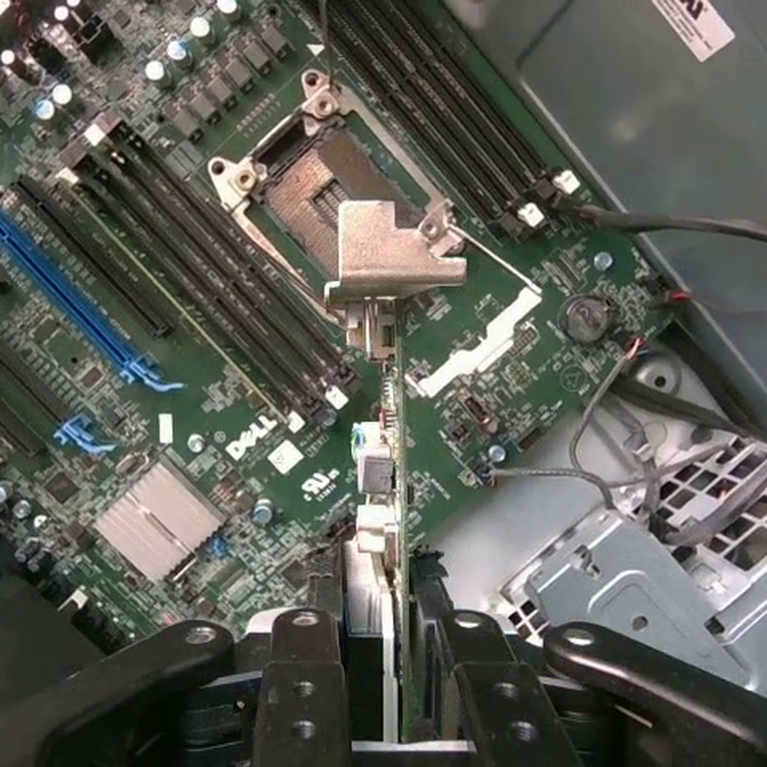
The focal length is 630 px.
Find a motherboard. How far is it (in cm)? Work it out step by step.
Location: (127, 304)
Opposite edges: (8, 50), (423, 542)
Size in the image = sqrt((423 - 8)^2 + (542 - 50)^2) = 644 px
Actual size: about 28.2 cm
Distance from the camera = focal length * actual size / size in the image = 630 * 28.2 / 644 = 27.6 cm
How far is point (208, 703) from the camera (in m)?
0.102
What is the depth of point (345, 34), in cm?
26.9
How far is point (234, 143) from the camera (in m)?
0.275
